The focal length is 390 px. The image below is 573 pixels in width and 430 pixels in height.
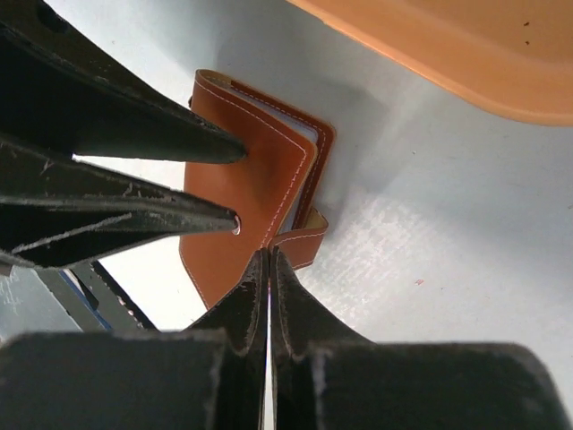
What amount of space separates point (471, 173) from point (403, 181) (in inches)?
0.99

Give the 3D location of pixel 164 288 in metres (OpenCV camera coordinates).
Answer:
(-0.095, 0.057, 0.297)

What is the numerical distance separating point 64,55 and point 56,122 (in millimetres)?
27

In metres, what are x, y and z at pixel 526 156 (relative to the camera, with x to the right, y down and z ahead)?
(0.079, -0.019, 0.129)

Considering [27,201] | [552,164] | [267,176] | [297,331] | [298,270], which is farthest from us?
[298,270]

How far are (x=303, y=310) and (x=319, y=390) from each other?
0.058 m

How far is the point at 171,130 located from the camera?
0.141 meters

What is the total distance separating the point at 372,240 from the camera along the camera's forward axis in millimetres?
175

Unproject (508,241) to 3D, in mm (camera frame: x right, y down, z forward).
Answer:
(81, 10, 143)

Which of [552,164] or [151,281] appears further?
[151,281]

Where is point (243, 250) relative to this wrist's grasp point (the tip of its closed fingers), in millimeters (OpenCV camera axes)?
(-14, 0, 30)

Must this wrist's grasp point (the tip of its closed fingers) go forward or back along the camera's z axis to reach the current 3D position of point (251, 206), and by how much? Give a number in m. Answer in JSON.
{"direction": "forward", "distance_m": 0.020}

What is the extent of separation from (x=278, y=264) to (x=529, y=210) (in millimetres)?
89

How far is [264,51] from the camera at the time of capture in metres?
0.167

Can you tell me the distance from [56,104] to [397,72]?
119 mm

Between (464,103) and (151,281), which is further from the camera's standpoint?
(151,281)

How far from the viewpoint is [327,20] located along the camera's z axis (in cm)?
10.3

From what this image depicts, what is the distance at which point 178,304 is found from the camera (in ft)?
0.965

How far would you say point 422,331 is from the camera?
179 mm

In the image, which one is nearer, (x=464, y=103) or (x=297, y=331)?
(x=297, y=331)

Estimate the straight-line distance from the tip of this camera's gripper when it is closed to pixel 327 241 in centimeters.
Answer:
4.8

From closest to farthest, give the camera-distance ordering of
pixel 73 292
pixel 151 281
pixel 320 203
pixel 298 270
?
pixel 320 203 → pixel 298 270 → pixel 151 281 → pixel 73 292

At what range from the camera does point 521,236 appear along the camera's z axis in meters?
0.140

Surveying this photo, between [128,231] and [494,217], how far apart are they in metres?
0.139

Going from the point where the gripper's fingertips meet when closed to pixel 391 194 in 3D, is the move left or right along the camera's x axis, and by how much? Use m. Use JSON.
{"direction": "right", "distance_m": 0.050}

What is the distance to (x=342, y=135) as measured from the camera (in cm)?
16.3

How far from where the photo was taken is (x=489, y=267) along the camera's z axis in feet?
0.494
